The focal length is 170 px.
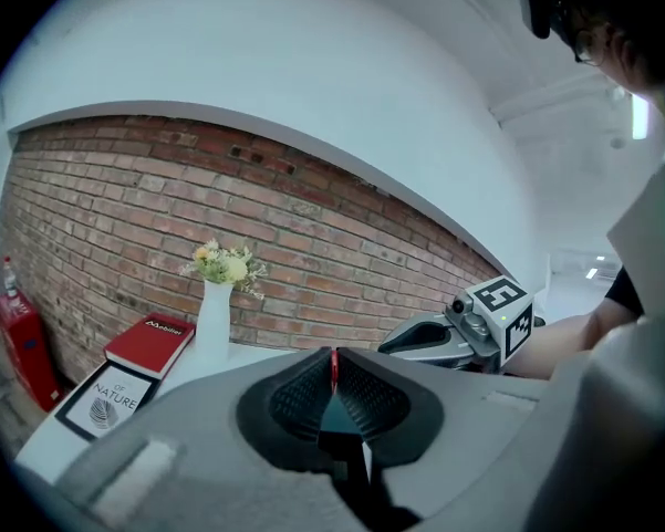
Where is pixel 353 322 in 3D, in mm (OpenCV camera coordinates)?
(86, 230, 658)

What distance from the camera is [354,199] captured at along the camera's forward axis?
0.605 m

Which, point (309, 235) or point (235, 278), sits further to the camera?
point (309, 235)

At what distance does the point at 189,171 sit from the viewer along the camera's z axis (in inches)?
15.69

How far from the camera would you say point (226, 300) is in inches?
15.16

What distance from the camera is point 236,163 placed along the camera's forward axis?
450mm

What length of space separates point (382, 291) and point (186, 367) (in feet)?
2.363

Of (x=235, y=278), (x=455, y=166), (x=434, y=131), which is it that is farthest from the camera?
(x=455, y=166)

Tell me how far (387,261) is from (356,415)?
656 millimetres

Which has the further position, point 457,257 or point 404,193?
point 457,257

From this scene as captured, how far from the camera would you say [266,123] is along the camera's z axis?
0.359 m

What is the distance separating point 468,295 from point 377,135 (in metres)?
0.538

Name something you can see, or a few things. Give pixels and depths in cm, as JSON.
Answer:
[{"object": "utility knife", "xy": [334, 364], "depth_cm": 10.1}]

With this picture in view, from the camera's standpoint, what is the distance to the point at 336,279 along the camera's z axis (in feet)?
2.014

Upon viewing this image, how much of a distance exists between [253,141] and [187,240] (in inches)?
15.59

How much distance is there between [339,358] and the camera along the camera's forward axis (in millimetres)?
100

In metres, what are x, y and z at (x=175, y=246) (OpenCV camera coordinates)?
(-0.499, -0.065, 0.411)

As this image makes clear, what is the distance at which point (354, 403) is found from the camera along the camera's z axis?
82mm
